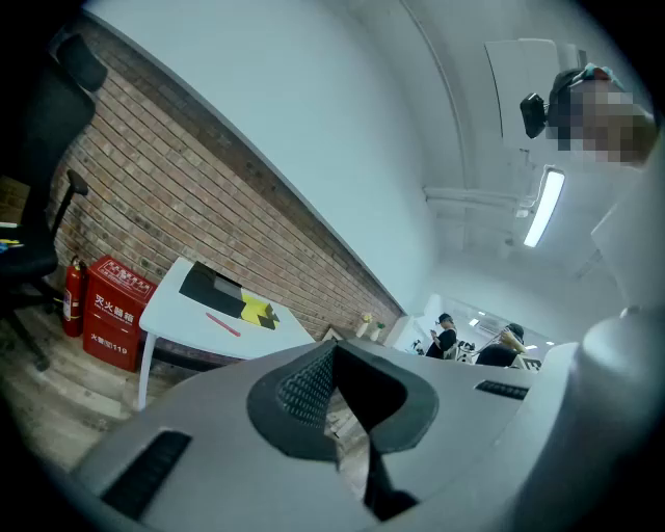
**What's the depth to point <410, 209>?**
1.68 meters.

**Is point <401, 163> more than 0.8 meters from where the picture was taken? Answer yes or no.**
Yes.

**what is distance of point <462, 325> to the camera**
4.66 meters.

